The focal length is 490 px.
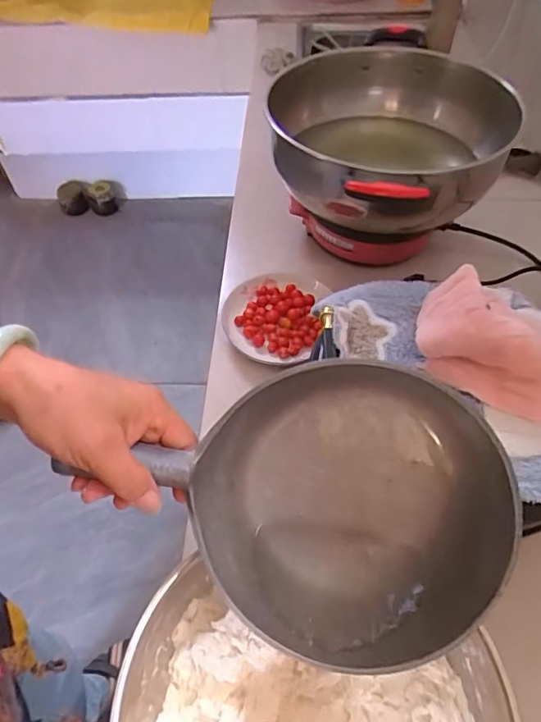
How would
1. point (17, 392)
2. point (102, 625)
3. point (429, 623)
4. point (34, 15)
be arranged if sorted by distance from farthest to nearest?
point (34, 15) → point (102, 625) → point (429, 623) → point (17, 392)

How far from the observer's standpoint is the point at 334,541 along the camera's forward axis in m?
0.39

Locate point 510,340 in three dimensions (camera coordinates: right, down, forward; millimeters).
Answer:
(219, -18, 447)

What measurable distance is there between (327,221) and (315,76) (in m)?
0.26

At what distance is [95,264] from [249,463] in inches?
64.88

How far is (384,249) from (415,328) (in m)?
0.27

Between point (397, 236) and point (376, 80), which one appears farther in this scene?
point (376, 80)

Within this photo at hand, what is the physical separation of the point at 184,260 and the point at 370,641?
5.390 feet

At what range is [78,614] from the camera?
1.11 meters

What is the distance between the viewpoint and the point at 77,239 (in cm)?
187.5

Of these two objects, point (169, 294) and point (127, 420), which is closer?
point (127, 420)

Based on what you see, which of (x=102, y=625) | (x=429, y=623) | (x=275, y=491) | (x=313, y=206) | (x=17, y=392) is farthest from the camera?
(x=102, y=625)

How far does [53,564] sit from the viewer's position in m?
1.19

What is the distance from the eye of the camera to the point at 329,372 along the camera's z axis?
0.33 m

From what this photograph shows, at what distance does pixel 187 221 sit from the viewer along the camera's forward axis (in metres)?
1.90

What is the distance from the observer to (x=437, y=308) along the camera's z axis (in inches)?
19.58

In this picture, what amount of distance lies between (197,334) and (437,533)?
1334mm

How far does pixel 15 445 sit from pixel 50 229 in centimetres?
97.1

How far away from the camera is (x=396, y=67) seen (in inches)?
31.14

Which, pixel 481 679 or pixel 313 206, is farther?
pixel 313 206

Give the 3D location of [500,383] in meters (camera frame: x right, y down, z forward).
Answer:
(0.220, 0.022, 0.468)

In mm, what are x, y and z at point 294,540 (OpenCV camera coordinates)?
(19, 142, 389)

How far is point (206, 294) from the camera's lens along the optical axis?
1.69m
